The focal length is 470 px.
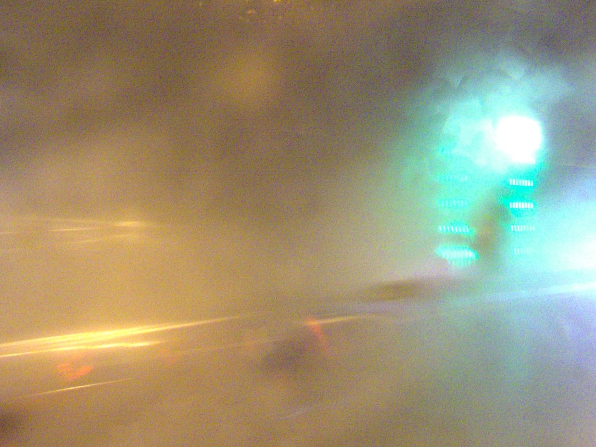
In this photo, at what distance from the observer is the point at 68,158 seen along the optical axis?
5646 millimetres

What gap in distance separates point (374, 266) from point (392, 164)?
6.21 feet

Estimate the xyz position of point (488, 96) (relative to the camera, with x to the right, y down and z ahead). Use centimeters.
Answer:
(396, -255, 1032)

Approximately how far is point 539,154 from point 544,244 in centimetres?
2579

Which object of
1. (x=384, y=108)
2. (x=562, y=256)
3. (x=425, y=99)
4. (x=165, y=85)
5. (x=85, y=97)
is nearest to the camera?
(x=85, y=97)

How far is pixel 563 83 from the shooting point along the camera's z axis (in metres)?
11.7

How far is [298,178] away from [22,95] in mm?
4187

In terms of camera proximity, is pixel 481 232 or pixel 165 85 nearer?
pixel 165 85

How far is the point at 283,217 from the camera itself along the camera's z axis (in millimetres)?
7689

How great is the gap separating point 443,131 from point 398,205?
5.94ft

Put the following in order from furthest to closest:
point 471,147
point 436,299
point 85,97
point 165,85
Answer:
point 471,147
point 436,299
point 165,85
point 85,97

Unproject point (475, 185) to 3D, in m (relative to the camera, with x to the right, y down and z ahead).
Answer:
(3.86, -0.80, 10.88)

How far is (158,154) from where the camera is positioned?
6.41 meters

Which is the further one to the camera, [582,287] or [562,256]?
[562,256]

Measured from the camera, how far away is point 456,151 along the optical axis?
10.4 m

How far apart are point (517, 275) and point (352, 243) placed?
487 cm

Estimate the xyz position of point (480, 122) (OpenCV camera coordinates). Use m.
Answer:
(3.86, -2.07, 10.51)

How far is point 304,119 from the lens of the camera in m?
7.73

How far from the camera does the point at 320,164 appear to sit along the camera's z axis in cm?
806

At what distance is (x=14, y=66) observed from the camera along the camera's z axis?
5189 millimetres

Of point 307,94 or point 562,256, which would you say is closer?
point 307,94

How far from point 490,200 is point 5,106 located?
9.55 m

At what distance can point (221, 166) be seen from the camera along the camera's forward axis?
701cm
